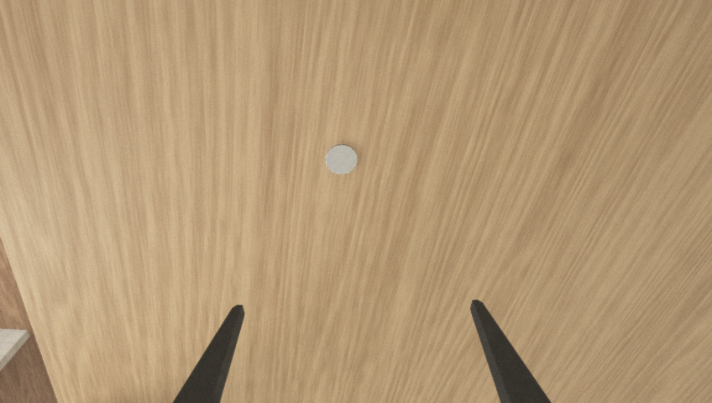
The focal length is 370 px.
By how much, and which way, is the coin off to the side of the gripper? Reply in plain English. Probably 0.9 cm left.
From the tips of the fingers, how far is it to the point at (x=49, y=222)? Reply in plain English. I'd put it at 27.7 cm.
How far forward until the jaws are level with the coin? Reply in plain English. About 15.5 cm, forward only.
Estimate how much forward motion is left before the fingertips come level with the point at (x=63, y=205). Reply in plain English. Around 14.1 cm forward.
